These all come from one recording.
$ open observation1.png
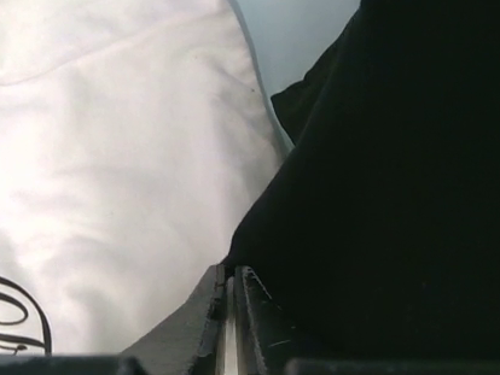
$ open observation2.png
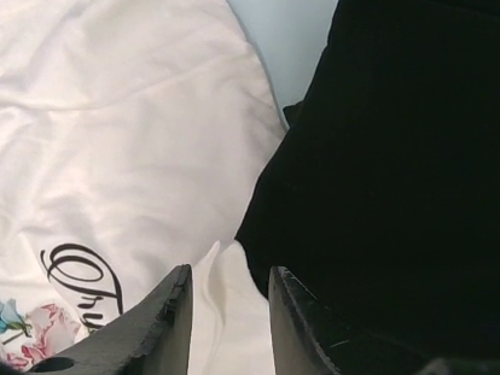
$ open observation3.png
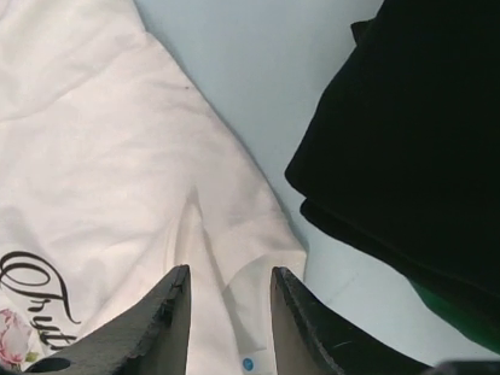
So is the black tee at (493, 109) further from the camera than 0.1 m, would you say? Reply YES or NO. YES
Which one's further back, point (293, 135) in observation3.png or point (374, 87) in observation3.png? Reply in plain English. Ranking point (293, 135) in observation3.png and point (374, 87) in observation3.png by depth, the farther comes out as point (293, 135) in observation3.png.
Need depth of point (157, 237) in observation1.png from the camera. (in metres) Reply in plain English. Measured from the camera, point (157, 237) in observation1.png is 0.252 m away.
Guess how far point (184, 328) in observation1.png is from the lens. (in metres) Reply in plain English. From the lens, point (184, 328) in observation1.png is about 0.090 m away.
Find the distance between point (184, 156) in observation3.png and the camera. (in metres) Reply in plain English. Point (184, 156) in observation3.png appears at a camera distance of 0.337 m.
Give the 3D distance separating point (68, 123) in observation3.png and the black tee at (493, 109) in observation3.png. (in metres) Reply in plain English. The distance from point (68, 123) in observation3.png to the black tee at (493, 109) in observation3.png is 0.295 m.
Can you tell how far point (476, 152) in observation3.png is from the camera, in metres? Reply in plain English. Along the camera's viewing axis, point (476, 152) in observation3.png is 0.185 m out.
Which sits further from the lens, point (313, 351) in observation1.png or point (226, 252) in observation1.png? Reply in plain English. Comparing point (313, 351) in observation1.png and point (226, 252) in observation1.png, the more distant object is point (226, 252) in observation1.png.
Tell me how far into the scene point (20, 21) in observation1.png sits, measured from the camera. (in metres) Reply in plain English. In camera coordinates, point (20, 21) in observation1.png has a depth of 0.260 m.
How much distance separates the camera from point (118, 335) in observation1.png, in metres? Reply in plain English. From the lens, point (118, 335) in observation1.png is about 0.254 m away.
